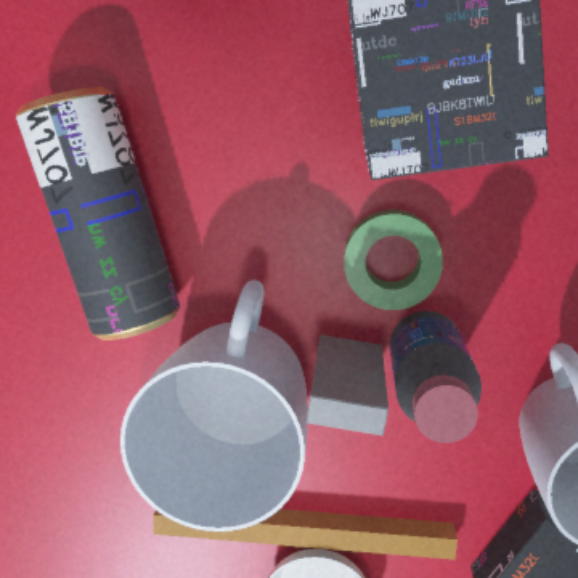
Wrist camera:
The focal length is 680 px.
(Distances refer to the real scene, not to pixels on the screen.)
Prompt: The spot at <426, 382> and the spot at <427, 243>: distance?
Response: 4 inches.

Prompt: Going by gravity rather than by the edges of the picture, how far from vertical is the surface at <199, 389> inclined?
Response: 90°.

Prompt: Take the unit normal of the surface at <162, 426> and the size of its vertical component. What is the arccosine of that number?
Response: 85°.

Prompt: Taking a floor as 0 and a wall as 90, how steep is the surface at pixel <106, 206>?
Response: 30°.

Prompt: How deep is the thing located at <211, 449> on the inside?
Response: 3 inches.

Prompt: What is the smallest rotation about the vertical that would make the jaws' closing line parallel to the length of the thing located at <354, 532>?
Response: 3°.

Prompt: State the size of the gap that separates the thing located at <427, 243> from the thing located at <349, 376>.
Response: 1 inch.

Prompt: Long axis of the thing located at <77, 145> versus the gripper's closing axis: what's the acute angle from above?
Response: 75°.

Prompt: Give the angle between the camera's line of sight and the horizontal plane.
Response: 74°.

